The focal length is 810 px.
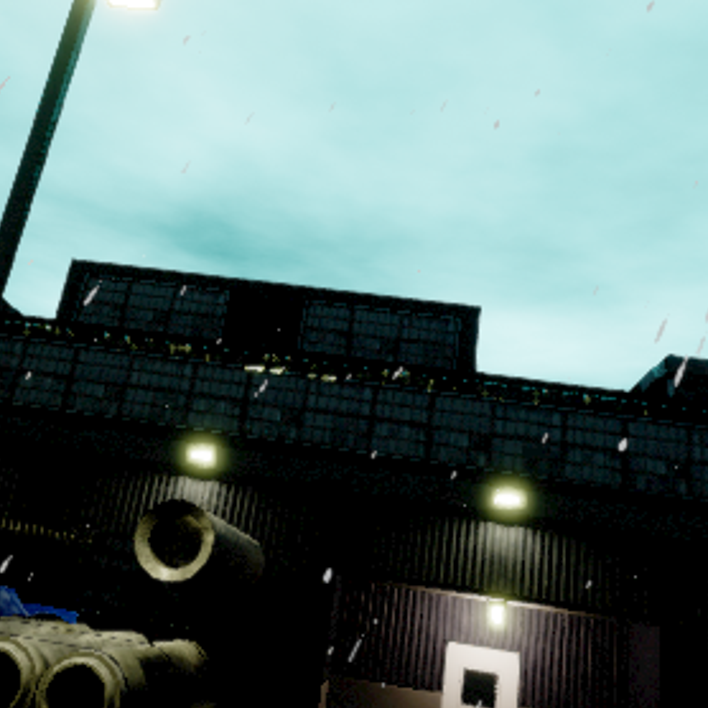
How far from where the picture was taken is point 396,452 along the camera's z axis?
1687 centimetres

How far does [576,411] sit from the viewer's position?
16920 millimetres

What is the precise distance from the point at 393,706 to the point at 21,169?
13419 mm

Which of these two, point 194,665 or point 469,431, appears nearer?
point 194,665

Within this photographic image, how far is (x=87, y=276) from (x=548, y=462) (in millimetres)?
12800

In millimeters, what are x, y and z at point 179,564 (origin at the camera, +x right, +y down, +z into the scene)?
(-2694, 3178, 12654)

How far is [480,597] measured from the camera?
52.3ft

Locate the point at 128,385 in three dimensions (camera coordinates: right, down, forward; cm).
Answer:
(-488, 65, 1748)

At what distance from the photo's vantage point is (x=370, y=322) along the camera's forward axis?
20.9 m

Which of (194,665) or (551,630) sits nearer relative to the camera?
(194,665)

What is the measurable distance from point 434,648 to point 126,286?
11737mm

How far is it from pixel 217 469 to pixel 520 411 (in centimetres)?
632

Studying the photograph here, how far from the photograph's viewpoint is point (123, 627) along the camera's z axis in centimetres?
1591

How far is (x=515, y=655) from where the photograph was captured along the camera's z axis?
17.5 metres

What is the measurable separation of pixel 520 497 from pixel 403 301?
6.55 m

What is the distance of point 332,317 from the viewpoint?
2099 centimetres

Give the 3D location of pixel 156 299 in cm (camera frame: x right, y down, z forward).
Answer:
(-525, -149, 2132)

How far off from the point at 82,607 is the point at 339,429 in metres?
6.12

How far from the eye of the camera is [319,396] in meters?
17.3

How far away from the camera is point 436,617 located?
696 inches
